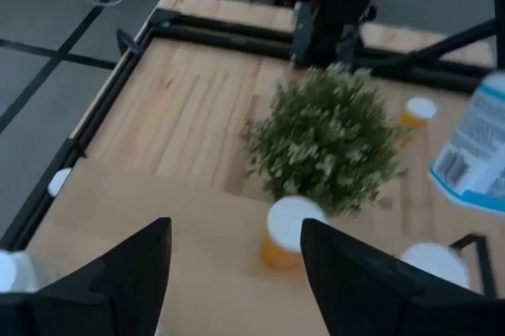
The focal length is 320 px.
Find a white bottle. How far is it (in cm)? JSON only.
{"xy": [479, 166], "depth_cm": 15.7}
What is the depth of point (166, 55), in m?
0.676
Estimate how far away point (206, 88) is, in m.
0.626
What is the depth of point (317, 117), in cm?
33.6
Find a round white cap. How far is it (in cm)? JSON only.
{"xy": [431, 256], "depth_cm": 23.6}
